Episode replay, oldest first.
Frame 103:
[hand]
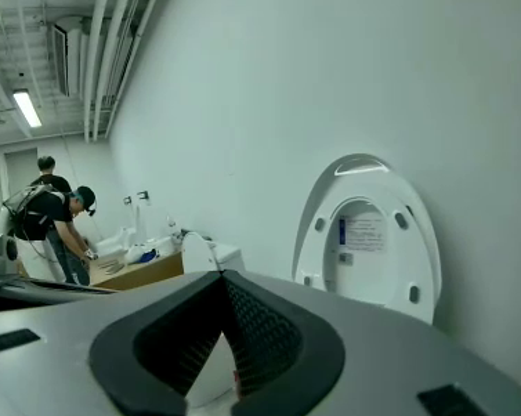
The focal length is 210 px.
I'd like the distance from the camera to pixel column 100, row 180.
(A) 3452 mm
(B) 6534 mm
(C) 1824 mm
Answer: A
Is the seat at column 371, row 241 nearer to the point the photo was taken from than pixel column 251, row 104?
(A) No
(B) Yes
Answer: B
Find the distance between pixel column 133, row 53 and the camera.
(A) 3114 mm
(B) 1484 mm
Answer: B
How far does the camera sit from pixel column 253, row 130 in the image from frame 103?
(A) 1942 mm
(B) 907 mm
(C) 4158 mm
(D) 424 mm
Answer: B
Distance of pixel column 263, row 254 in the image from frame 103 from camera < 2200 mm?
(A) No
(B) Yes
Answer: B
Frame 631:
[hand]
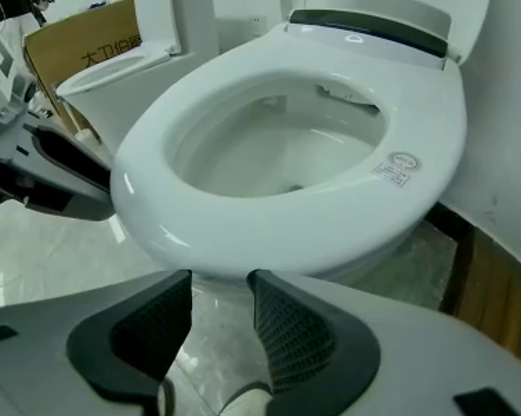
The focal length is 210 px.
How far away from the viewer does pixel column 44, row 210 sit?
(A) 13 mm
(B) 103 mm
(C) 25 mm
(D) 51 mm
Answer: B
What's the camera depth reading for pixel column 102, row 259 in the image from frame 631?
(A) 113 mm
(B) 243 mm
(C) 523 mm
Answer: C
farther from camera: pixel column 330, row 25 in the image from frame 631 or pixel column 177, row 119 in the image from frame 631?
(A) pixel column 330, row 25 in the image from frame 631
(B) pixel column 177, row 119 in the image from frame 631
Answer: A
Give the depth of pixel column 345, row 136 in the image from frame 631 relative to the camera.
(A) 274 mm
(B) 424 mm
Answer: B
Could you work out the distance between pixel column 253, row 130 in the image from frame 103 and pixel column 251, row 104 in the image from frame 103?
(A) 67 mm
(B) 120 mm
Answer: B
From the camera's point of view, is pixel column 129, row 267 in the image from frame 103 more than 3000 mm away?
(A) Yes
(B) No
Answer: B
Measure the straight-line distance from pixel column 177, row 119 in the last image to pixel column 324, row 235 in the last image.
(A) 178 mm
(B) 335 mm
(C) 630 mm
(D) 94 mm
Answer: A
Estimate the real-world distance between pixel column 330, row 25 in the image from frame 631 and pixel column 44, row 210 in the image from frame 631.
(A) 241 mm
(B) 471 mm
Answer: B
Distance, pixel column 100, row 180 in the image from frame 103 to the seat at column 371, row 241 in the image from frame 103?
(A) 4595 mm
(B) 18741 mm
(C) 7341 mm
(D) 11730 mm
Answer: A
